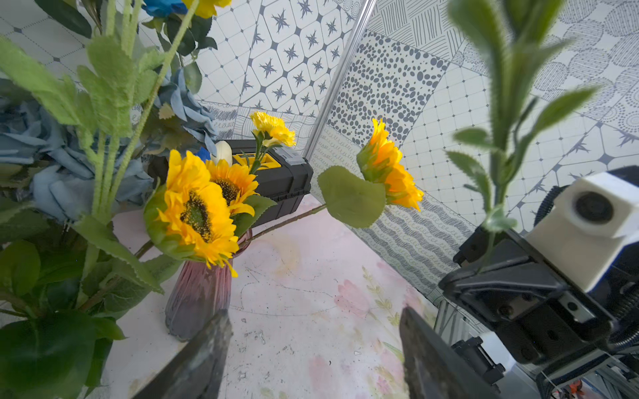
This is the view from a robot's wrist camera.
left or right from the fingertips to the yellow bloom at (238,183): left
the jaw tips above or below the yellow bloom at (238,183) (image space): below
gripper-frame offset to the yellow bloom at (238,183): 9.4 cm left, 2.5 cm down, 18.8 cm forward
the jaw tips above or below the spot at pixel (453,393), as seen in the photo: above
